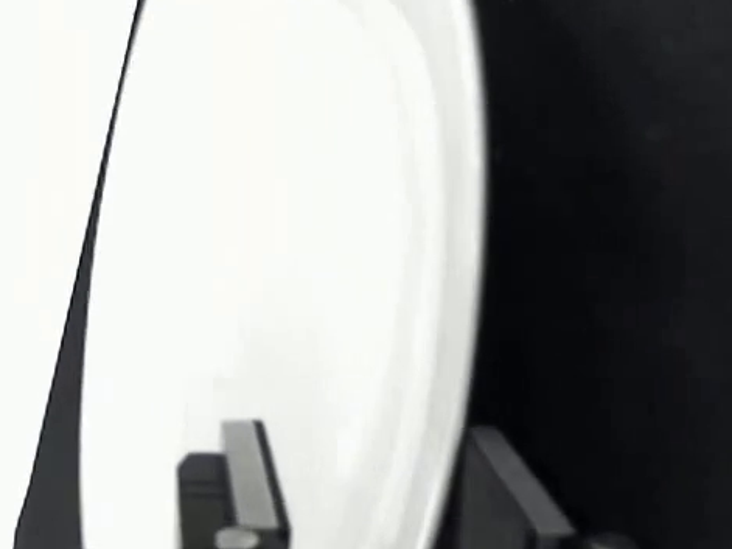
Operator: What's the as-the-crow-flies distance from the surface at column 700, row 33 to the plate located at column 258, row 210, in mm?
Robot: approximately 137 millimeters
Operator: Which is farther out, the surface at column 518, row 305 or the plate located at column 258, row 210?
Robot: the plate located at column 258, row 210
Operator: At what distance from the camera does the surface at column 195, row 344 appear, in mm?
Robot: approximately 323 millimeters
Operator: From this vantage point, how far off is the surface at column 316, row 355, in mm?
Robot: approximately 269 millimeters
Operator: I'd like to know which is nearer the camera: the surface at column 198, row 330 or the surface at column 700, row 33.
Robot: the surface at column 700, row 33
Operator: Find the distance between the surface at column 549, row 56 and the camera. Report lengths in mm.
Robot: approximately 221 millimeters
